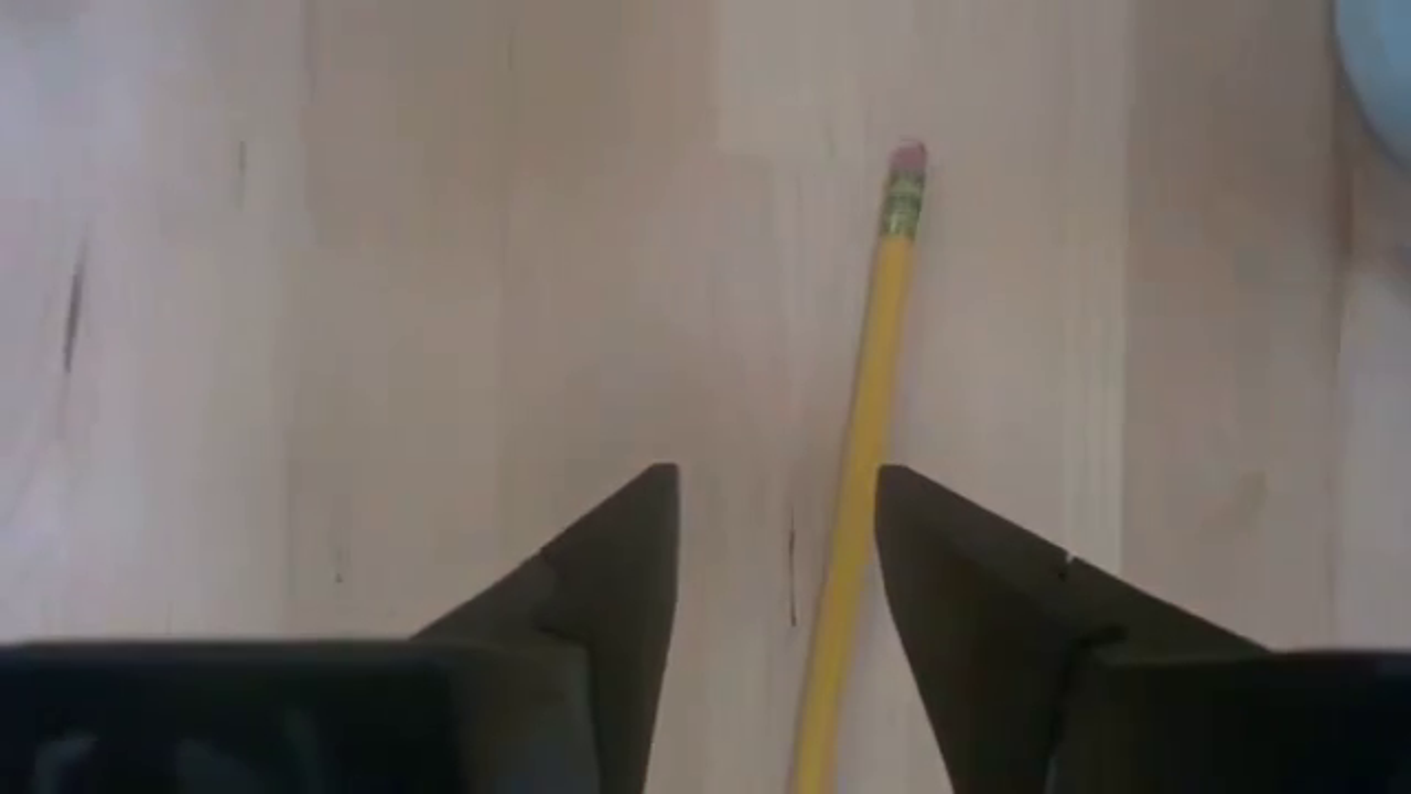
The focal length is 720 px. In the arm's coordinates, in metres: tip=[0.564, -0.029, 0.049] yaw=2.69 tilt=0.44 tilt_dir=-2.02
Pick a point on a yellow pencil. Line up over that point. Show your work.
Yellow pencil: at (856, 464)
Spot straight below the gripper: (752, 493)
Offset right in the image ≈ 0.022 m
Offset up in the image ≈ 0.006 m
Image right, in the arm's axes = (cos(yaw), sin(yaw)) = (cos(2.69), sin(2.69)) = (-0.900, 0.436)
Image up, in the arm's axes = (-sin(yaw), cos(yaw)) = (-0.436, -0.900)
Move = offset right × image right + offset up × image up = 0.022 × (-0.900, 0.436) + 0.006 × (-0.436, -0.900) = (-0.022, 0.004) m
New position = tip + move = (0.564, -0.029) + (-0.022, 0.004) = (0.542, -0.025) m
Distance to move = √((-0.022)² + 0.004²) = 0.022 m
Lined up before the move (within 0.02 m)? 0.022 ≥ 0.02, so no
